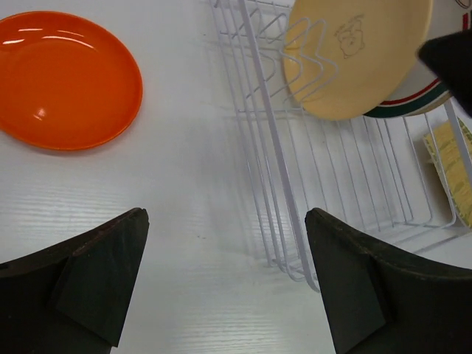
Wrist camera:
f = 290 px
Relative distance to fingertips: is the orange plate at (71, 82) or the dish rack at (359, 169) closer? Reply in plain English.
The hand is nearer to either the orange plate at (71, 82) or the dish rack, and that one is the orange plate.
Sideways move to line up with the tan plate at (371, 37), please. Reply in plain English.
In the left-right direction, the tan plate at (371, 37) is displaced from the claw by 0.152 m to the right.
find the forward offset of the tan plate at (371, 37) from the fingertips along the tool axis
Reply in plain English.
The approach depth from the fingertips to the tan plate at (371, 37) is about 0.236 m.
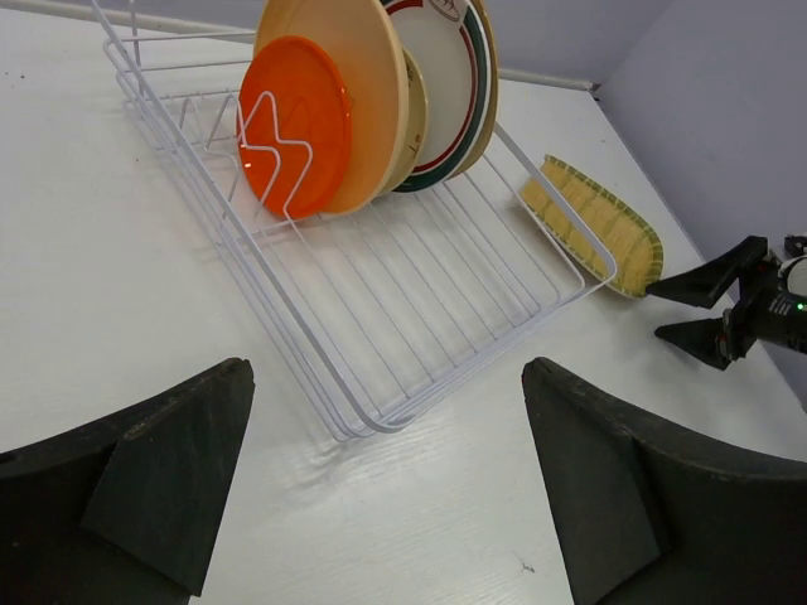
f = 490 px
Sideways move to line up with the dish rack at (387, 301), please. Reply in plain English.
In the left-right direction, the dish rack is displaced from the claw by 0.012 m to the left.
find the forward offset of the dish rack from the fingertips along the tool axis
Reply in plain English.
The approach depth from the fingertips to the dish rack is about 0.225 m.
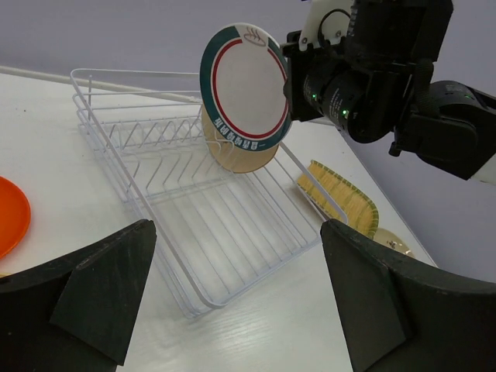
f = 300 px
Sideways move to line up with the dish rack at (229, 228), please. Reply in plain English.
In the left-right direction, the dish rack is displaced from the claw by 0.029 m to the left.
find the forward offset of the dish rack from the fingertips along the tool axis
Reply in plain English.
The approach depth from the fingertips to the dish rack is about 0.202 m.
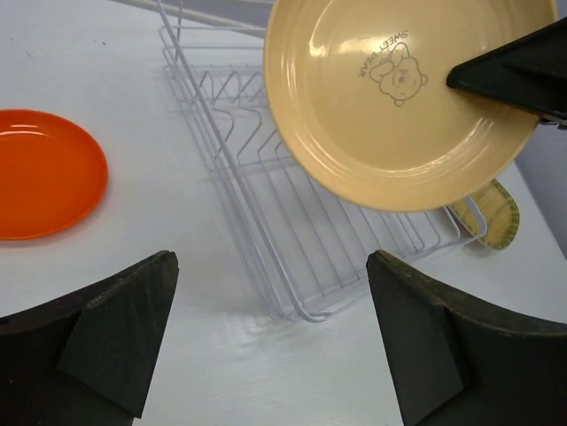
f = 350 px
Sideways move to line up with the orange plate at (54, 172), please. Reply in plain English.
In the left-right direction, the orange plate at (54, 172) is displaced from the claw by 0.236 m to the left.
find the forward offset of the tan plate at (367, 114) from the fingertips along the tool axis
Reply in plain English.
The approach depth from the fingertips to the tan plate at (367, 114) is about 0.125 m.
